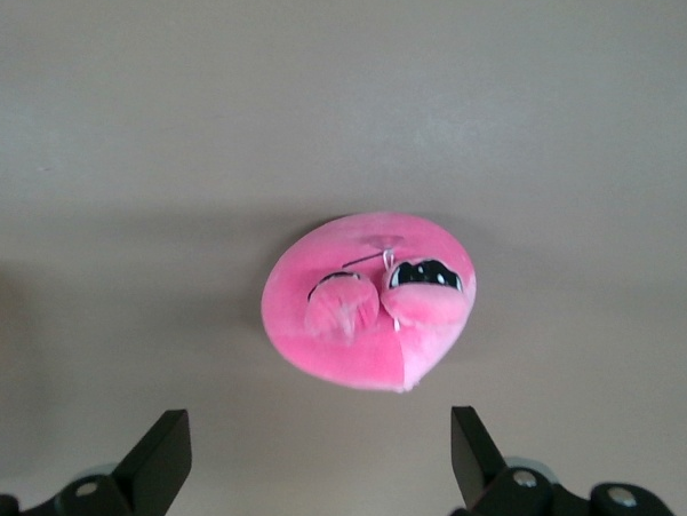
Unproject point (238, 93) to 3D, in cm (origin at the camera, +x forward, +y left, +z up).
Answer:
(41.7, 9.9, 15.6)

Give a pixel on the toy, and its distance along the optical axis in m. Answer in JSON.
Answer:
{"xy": [368, 304], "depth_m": 0.297}

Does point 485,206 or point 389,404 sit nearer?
point 485,206

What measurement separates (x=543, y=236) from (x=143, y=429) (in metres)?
0.47

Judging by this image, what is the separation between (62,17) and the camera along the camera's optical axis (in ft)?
1.33

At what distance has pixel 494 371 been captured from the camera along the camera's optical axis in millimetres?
469

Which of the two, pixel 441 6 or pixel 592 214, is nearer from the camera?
pixel 441 6

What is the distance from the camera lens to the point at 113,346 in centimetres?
47.1

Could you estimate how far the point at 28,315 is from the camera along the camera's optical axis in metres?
0.47

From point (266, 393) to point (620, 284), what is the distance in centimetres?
38.7

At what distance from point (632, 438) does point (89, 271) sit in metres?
0.61

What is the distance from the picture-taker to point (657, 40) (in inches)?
15.70

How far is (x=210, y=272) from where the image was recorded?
45.3cm

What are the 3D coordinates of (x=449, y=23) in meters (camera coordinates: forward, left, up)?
(0.400, -0.098, 0.215)

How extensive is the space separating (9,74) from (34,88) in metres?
0.03

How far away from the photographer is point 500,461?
0.371ft

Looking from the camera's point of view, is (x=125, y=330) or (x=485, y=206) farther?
(x=125, y=330)

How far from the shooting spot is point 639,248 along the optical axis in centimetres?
43.9
